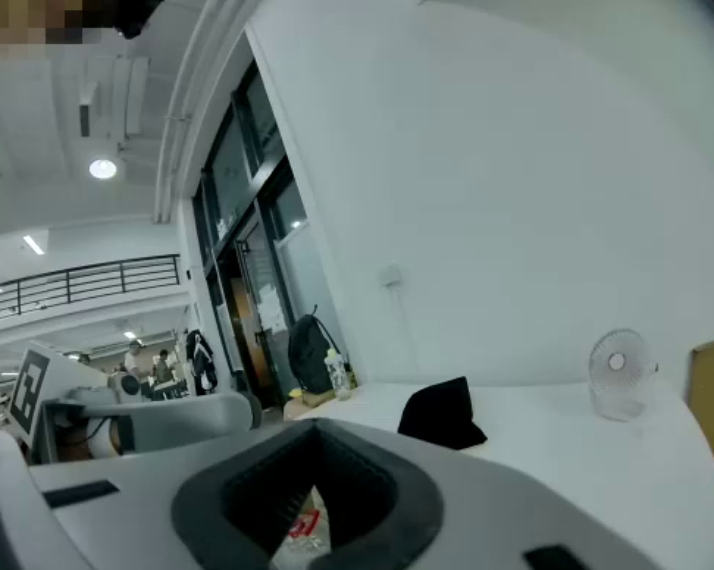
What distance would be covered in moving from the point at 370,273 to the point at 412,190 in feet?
1.389

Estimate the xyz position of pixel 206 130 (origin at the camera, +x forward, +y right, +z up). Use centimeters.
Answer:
(291.2, -243.1, 276.2)

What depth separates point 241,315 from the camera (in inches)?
131.95

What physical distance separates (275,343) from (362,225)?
2.029m

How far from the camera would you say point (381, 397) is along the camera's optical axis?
0.886 metres

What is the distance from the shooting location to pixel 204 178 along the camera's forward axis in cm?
363.4

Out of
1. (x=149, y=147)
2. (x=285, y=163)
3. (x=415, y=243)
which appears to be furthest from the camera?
(x=149, y=147)

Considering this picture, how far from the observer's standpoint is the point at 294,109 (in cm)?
132.6

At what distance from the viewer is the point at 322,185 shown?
4.105 ft

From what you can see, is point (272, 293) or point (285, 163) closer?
point (285, 163)

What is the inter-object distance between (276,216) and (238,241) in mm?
957

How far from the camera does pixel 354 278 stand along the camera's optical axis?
117.0 centimetres

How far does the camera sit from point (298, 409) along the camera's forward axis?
100.7cm

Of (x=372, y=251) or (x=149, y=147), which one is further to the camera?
(x=149, y=147)

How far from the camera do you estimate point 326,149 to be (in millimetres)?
1189

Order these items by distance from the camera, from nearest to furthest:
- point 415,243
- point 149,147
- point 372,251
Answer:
point 415,243 → point 372,251 → point 149,147

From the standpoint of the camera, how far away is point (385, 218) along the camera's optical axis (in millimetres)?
1012

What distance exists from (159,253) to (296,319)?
15.033ft

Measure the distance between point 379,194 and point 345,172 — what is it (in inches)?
10.24

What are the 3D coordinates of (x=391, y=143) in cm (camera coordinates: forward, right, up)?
(94.0, 16.8, 63.9)

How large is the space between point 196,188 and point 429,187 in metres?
5.367

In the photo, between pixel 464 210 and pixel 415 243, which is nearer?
pixel 464 210

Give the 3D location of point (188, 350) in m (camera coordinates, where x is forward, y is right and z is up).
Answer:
(3.508, -3.329, -1.250)
